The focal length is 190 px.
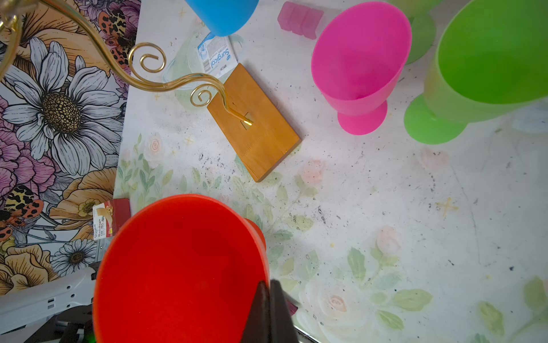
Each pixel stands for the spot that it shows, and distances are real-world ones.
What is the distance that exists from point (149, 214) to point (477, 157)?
38.7 cm

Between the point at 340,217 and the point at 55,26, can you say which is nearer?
the point at 340,217

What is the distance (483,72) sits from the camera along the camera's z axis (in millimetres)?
198

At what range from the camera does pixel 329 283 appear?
1.142ft

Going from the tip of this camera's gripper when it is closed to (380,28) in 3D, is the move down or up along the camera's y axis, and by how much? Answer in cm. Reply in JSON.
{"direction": "up", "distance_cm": 18.8}

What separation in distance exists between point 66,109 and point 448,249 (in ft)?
2.987

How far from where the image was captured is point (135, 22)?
0.645m

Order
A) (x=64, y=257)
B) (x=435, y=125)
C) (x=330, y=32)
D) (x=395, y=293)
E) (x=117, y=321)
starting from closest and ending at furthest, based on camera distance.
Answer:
1. (x=117, y=321)
2. (x=330, y=32)
3. (x=435, y=125)
4. (x=395, y=293)
5. (x=64, y=257)

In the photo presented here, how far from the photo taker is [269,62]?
1.315ft

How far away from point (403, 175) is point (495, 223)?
11.7cm

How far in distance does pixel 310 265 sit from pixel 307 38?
1.316 feet

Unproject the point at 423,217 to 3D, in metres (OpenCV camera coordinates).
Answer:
(0.232, 0.053, 0.287)

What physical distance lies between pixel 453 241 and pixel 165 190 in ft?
2.033

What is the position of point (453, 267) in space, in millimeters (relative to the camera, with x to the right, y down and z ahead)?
(262, 117, 273)

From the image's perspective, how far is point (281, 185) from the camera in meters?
0.389

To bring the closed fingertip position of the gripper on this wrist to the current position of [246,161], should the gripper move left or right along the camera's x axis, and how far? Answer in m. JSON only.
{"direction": "left", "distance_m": 0.048}

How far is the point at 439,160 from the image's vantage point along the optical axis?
0.917ft

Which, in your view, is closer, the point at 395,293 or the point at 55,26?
the point at 395,293

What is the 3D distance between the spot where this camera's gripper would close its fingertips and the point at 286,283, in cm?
32.4

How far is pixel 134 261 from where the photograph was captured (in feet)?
0.365

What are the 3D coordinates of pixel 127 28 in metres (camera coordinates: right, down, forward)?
(-0.466, -0.461, 0.631)

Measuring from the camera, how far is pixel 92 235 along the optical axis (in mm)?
661

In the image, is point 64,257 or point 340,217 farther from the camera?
point 64,257

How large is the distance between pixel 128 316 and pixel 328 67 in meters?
0.261

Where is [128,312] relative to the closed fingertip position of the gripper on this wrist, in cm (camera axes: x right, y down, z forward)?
(-7.8, 1.8, 1.1)

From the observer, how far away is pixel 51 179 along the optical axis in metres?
0.544

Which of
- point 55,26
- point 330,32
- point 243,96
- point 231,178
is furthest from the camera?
point 55,26
